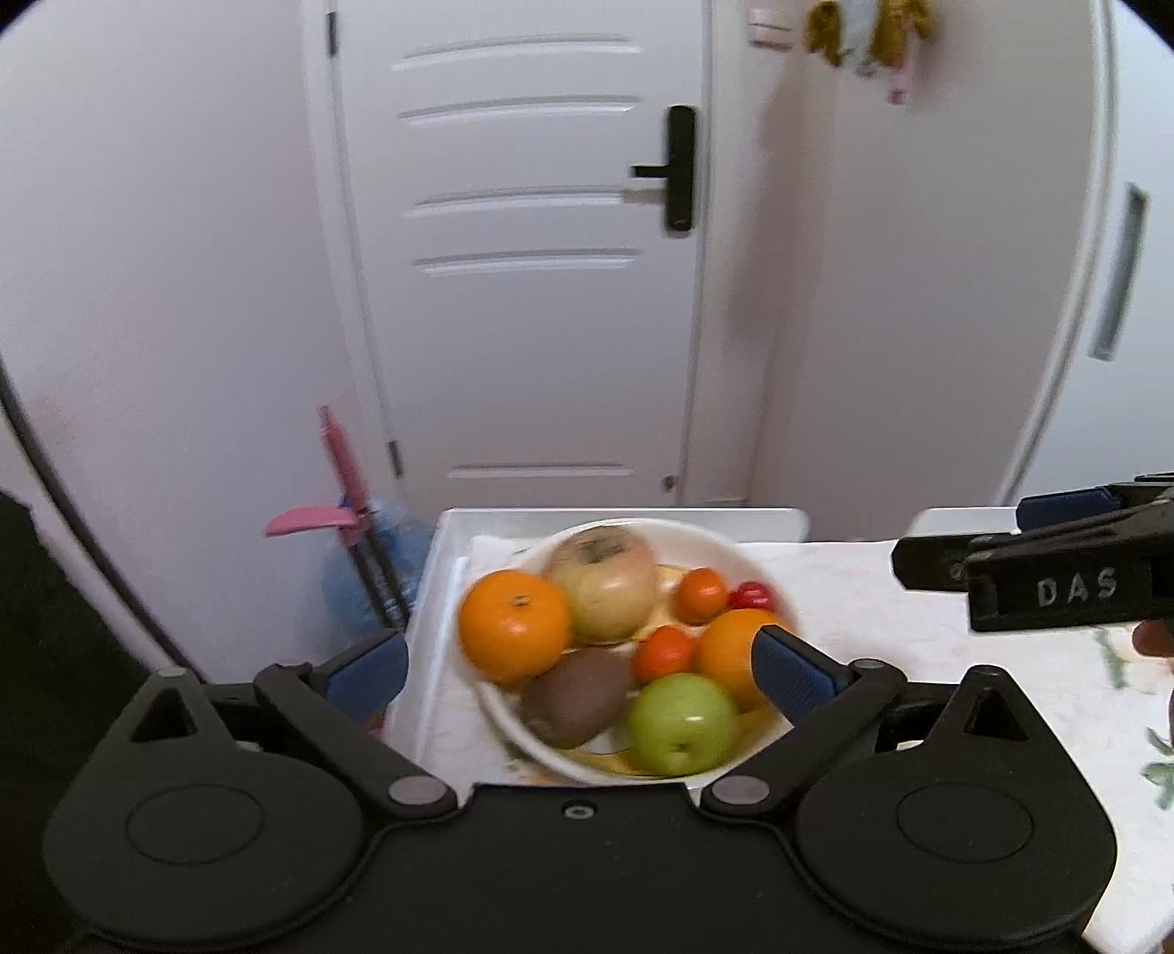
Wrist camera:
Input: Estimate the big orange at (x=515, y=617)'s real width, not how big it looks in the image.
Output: 5.8 centimetres.
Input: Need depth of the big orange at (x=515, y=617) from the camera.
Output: 26.7 centimetres.
